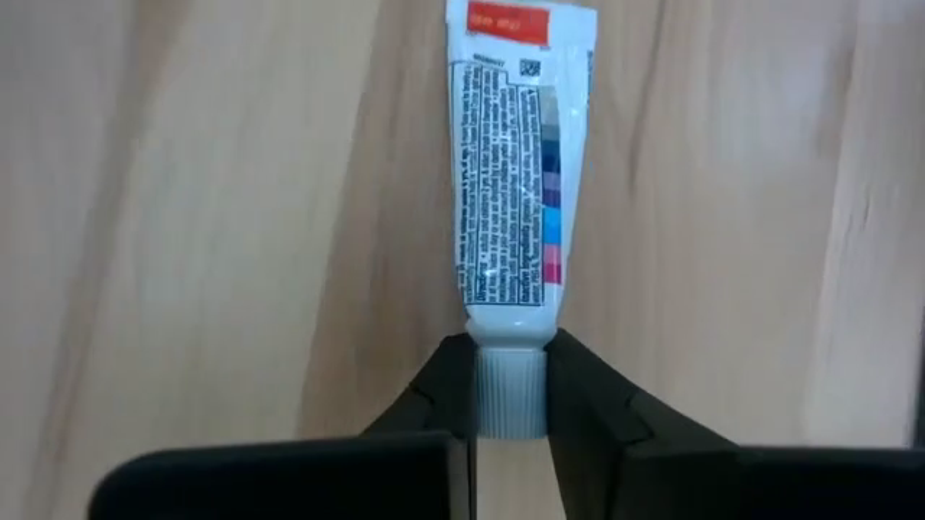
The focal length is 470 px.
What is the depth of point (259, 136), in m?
0.099
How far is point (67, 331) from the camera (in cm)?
9.1
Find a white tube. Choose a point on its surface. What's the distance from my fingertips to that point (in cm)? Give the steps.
Where the fingertips would meet: at (509, 346), depth: about 11.0 cm
White tube: at (522, 42), depth: about 10.7 cm
Ahead = object depth - fingertip depth = 10.7 - 11.0 = -0.3 cm
Right of the fingertips: about 0.3 cm
Down from the fingertips: about -7.0 cm
Total distance = sqrt(ahead^2 + right^2 + down^2) = sqrt((-0.3)^2 + 0.3^2 + (-7.0)^2) = 7.0 cm
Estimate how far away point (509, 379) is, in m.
0.090
